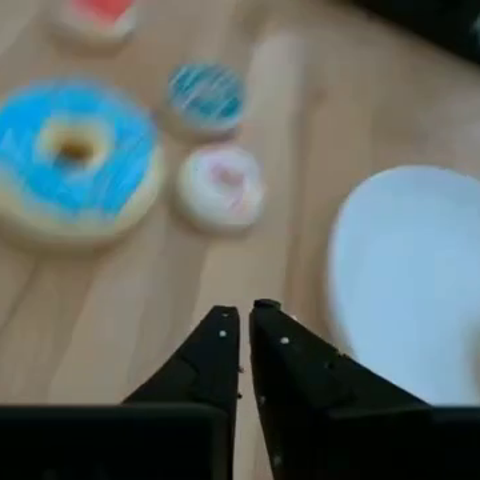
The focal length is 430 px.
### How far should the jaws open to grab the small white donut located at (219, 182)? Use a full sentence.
The true width of the small white donut located at (219, 182) is 50 millimeters.

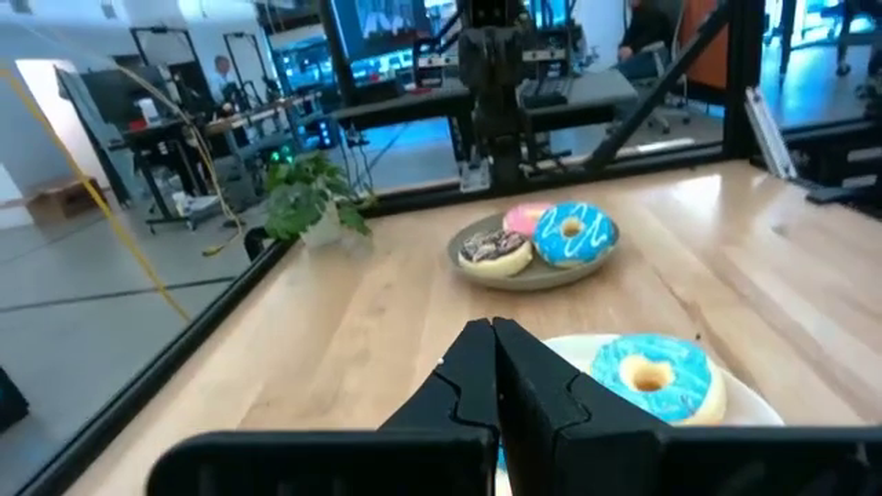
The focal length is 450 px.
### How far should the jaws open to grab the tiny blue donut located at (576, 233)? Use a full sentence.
The true width of the tiny blue donut located at (576, 233) is 87 millimeters.

